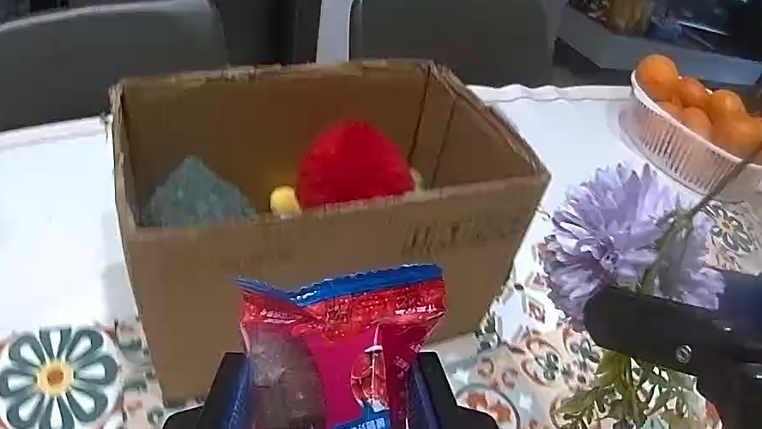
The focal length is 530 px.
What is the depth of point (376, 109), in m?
0.385
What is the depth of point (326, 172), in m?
0.326
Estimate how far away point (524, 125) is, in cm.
63.3
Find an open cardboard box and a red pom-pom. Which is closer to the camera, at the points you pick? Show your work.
Open cardboard box: pixel (335, 242), depth ≈ 25.5 cm
Red pom-pom: pixel (353, 163), depth ≈ 32.4 cm
Depths: 25.5 < 32.4
Closer to the camera: open cardboard box
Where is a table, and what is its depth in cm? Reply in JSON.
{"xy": [9, 200], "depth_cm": 43.8}
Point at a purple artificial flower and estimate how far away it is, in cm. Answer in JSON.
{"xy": [618, 242], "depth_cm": 14.0}
